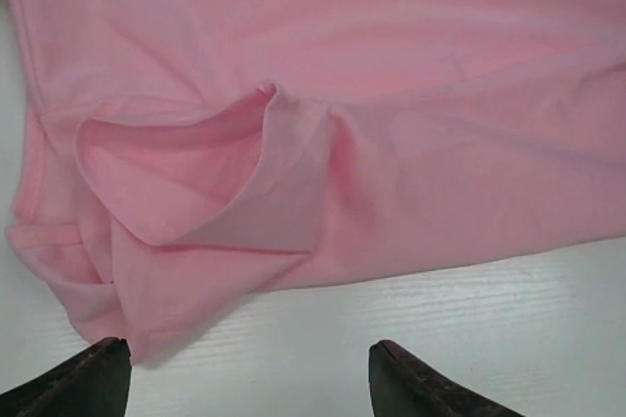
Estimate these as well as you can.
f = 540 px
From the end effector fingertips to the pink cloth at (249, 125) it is 19 centimetres.
